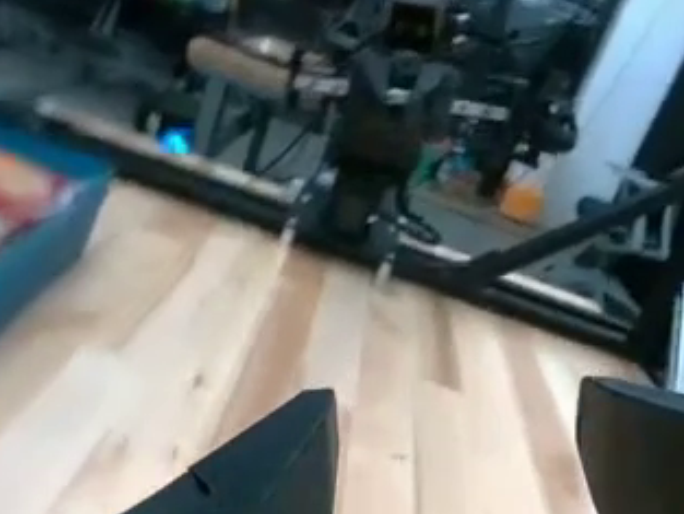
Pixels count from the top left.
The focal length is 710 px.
From the camera's viewpoint, the farther of the spot at pixel (438, 353) and the spot at pixel (610, 184) is the spot at pixel (610, 184).
The real-world distance between the spot at pixel (433, 445) and the spot at pixel (438, 353) is approximately fifteen centimetres.
The spot at pixel (591, 372) sits sixty-nine centimetres from the camera.
Along the optical axis, the spot at pixel (665, 40) is offset behind the spot at pixel (248, 381) by two hundred eighty-four centimetres.
Weighing the spot at pixel (433, 445) against the spot at pixel (523, 191) for camera distance, the nearer is the spot at pixel (433, 445).
